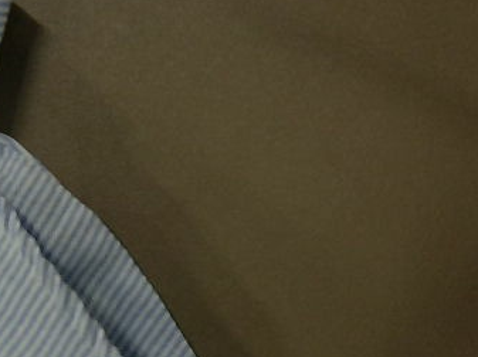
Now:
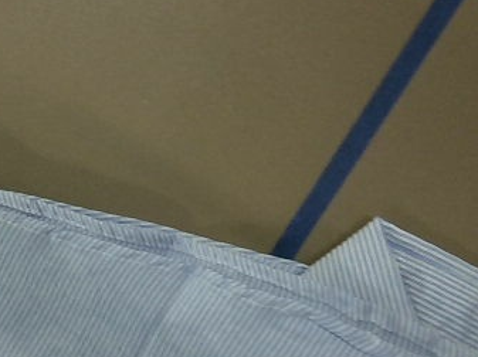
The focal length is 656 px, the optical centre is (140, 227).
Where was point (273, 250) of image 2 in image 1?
out of view
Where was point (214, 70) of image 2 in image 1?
out of view
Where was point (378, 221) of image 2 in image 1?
out of view
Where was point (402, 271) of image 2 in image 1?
out of view
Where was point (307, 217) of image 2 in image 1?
out of view
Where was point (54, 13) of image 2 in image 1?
out of view
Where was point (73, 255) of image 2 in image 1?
out of view
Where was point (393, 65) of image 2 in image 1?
out of view
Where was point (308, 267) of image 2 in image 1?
out of view
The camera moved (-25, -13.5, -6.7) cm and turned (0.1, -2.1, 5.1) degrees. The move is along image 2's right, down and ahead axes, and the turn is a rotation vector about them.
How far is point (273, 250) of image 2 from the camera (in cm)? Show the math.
Same point in image 1: out of view, so can't triangulate
Estimated depth ≈ 28.4 cm
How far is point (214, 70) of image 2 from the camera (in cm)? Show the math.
Same point in image 1: out of view, so can't triangulate
Estimated depth ≈ 29.0 cm
